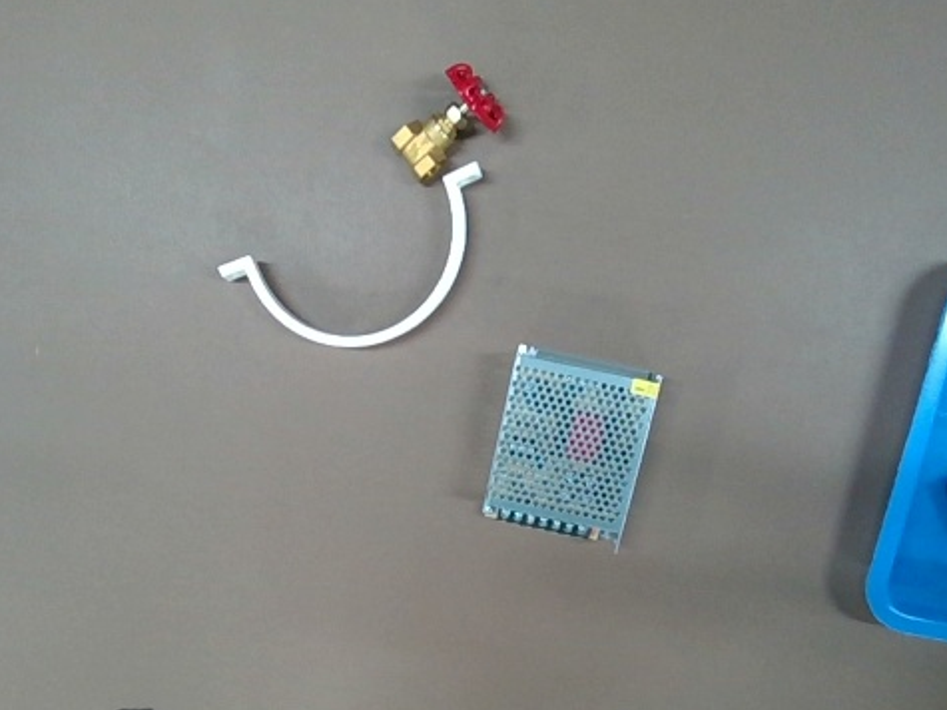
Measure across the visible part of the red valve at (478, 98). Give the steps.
Actual span ≈ 4.7 cm
Opposite edges: (454, 67), (499, 125)
Apparent span = sqrt((499 - 454)^2 + (125 - 67)^2) = 73 px
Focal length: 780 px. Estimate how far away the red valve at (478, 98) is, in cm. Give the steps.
Depth = focal length * actual span / apparent span = 780 * 4.7 / 73 = 50.2 cm
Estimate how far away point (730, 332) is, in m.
0.551
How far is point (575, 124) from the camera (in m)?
0.535
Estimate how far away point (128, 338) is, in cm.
58.9
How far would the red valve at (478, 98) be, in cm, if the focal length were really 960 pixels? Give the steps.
Depth = focal length * actual span / apparent span = 960 * 4.7 / 73 = 61.8 cm
